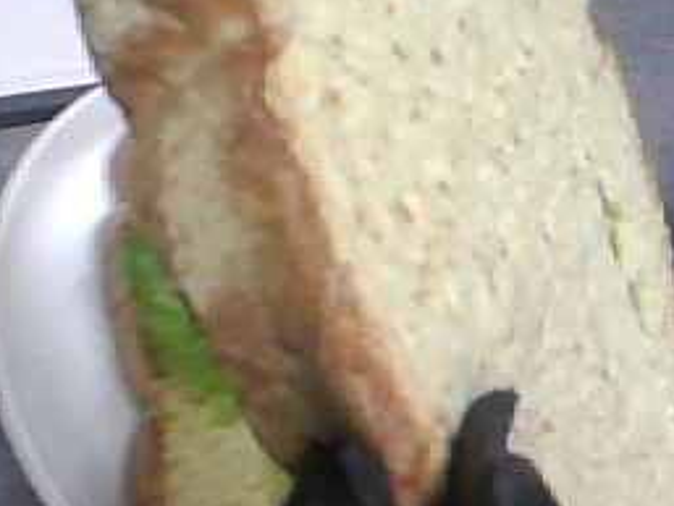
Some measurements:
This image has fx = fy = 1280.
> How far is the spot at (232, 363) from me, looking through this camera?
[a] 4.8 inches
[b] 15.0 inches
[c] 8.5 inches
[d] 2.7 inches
a
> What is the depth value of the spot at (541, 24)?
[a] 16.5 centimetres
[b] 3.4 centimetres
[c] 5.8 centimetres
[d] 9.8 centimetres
a
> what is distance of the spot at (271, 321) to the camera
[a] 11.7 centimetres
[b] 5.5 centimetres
a
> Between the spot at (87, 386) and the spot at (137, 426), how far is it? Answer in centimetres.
1.7 centimetres
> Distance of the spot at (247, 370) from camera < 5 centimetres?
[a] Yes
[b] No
b
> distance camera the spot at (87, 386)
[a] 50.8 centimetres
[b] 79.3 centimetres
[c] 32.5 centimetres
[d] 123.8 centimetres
c
